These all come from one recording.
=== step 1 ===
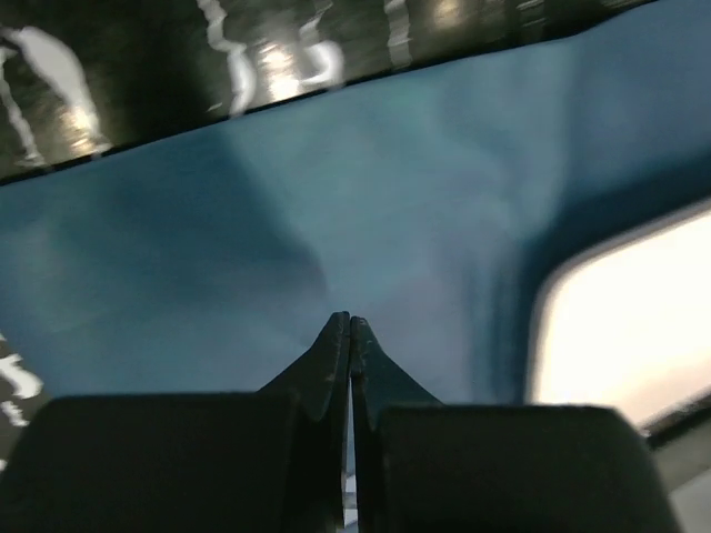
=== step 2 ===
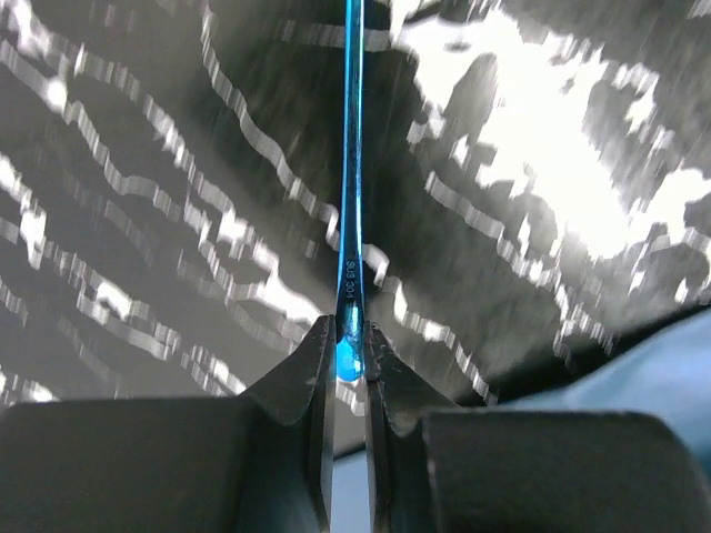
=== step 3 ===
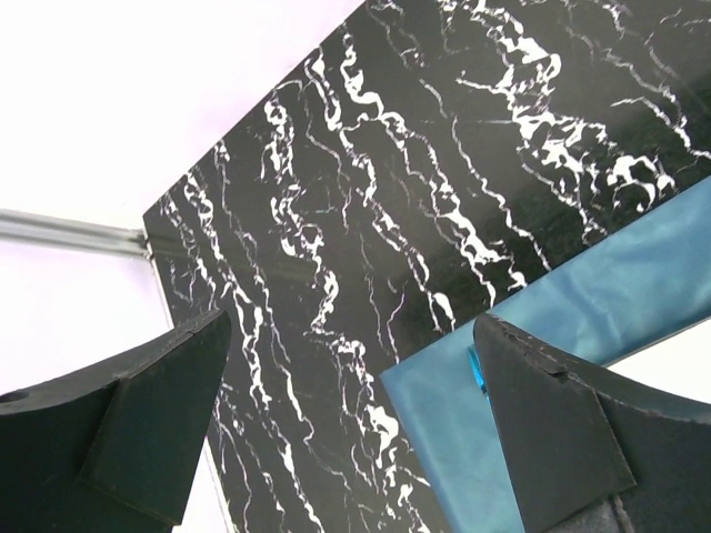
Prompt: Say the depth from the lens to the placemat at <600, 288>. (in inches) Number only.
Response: 13.1

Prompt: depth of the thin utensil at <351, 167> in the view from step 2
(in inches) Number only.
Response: 5.3

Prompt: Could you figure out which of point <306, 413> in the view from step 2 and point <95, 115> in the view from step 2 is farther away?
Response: point <95, 115> in the view from step 2

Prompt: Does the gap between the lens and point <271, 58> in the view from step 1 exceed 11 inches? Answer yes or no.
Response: no

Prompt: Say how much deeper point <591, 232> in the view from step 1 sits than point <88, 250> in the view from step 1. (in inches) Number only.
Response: 3.2

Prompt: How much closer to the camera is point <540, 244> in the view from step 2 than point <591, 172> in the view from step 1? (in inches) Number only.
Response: 1.8

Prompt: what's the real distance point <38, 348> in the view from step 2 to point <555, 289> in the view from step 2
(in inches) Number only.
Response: 8.9

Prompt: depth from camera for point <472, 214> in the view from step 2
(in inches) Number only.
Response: 5.6

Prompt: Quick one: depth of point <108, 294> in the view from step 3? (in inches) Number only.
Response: 23.6

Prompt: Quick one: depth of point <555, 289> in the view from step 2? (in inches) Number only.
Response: 6.0

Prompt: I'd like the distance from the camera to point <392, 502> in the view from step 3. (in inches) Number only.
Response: 15.9

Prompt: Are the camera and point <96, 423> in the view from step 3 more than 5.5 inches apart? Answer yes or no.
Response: no

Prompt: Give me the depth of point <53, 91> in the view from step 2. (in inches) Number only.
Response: 5.4

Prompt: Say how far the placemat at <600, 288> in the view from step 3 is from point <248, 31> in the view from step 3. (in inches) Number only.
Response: 16.6

